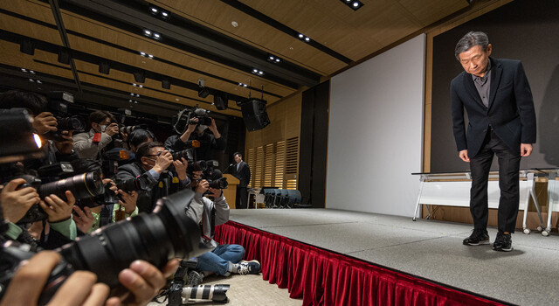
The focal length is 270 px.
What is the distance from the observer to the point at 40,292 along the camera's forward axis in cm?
33

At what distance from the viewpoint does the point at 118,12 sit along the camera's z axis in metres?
4.04

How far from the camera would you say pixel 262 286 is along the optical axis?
6.89ft

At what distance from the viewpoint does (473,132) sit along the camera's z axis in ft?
5.74

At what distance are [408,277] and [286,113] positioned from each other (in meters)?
6.74

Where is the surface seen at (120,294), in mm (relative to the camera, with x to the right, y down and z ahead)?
(-242, 214, 411)

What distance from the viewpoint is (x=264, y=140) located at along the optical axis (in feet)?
28.5

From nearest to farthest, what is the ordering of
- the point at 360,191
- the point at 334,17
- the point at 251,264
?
the point at 251,264
the point at 334,17
the point at 360,191

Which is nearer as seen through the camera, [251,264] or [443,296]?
[443,296]

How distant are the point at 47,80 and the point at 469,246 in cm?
867

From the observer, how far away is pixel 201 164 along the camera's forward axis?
175 cm

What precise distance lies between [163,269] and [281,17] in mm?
4501

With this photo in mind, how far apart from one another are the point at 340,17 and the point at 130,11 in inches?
124

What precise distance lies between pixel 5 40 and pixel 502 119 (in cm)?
706

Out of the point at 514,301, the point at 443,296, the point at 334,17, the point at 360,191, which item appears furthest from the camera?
the point at 360,191

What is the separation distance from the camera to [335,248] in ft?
5.64

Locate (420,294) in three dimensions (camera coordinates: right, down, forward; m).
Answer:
(0.63, 0.63, 1.21)

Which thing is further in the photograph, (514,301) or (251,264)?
(251,264)

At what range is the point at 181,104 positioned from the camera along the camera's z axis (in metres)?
8.38

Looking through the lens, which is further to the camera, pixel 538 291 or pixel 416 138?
pixel 416 138

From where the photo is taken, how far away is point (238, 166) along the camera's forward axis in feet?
19.5

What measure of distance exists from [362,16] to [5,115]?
458 cm

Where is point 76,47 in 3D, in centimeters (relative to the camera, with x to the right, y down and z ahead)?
(-386, -200, 515)
